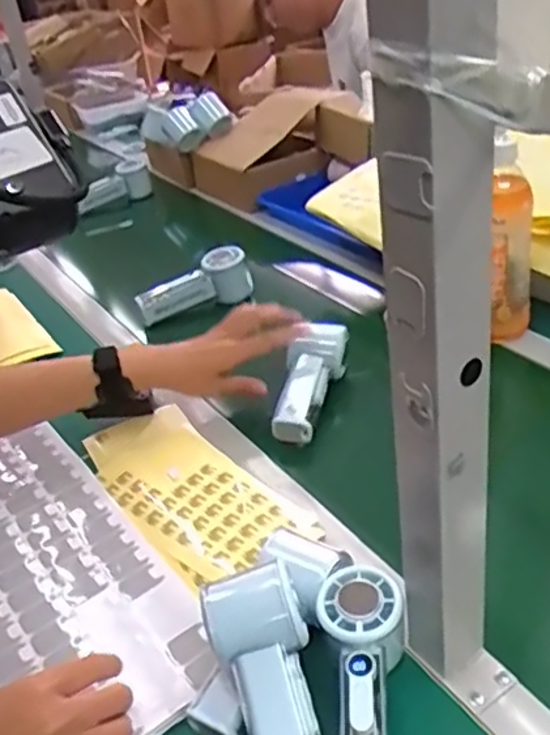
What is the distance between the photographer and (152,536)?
2.160 ft

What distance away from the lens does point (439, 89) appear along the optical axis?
0.291 meters

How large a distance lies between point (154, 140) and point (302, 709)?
1.241 m

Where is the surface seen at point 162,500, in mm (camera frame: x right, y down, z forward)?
(-103, 122, 687)

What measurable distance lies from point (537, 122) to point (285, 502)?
1.415 feet

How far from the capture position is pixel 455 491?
412 millimetres

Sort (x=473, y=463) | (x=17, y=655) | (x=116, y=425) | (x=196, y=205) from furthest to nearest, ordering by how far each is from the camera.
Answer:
(x=196, y=205) > (x=116, y=425) > (x=17, y=655) > (x=473, y=463)

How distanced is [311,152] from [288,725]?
3.559 feet

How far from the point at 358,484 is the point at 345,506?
3.1cm

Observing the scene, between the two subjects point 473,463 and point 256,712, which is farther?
point 256,712

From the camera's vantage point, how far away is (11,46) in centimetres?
236.7

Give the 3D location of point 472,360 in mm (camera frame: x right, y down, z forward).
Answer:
(100, -4, 373)

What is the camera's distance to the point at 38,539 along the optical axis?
2.198ft

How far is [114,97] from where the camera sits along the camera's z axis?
2024mm

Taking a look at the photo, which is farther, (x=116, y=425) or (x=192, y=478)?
(x=116, y=425)

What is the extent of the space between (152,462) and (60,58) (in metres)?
1.966

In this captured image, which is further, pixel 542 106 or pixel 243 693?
pixel 243 693

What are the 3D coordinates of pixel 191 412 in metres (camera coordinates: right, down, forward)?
(-0.093, 0.050, 0.835)

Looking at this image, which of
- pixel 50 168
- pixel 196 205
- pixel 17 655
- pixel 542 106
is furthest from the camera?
pixel 196 205

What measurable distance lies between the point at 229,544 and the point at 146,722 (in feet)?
0.521

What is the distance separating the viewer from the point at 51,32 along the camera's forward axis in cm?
237.6

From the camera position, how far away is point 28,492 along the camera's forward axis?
729mm

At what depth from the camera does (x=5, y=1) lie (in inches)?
88.00
